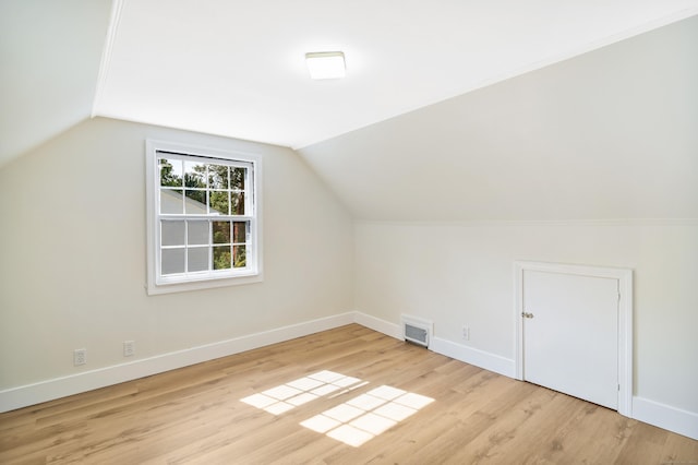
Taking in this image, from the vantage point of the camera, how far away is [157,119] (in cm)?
300

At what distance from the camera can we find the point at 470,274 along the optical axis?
340 cm

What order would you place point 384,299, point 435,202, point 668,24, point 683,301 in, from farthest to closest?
1. point 384,299
2. point 435,202
3. point 683,301
4. point 668,24

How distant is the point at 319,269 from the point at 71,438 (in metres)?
2.71

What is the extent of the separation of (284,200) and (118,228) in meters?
1.66

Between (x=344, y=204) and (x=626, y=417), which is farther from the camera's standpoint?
(x=344, y=204)

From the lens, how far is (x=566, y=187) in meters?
2.48

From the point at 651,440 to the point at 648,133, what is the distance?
1869 mm

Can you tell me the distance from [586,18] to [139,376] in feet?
13.0

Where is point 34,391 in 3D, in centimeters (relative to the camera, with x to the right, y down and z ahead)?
(-240, 121, 264)

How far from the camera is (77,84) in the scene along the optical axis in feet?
6.21

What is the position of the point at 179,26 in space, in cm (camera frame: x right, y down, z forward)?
(-80, -97, 164)

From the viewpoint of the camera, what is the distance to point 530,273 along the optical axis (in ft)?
9.70

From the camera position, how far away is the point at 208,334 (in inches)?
138

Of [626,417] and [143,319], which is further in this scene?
[143,319]

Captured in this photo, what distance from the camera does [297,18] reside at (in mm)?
1569

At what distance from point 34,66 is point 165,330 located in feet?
8.08

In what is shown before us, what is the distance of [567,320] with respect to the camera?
2.74 metres

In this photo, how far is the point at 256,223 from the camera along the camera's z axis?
382 cm

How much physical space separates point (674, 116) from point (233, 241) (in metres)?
3.61

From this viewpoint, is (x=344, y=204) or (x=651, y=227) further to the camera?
(x=344, y=204)

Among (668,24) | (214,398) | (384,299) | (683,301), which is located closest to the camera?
(668,24)

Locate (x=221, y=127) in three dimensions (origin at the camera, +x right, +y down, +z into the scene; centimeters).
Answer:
(-118, -98, 323)
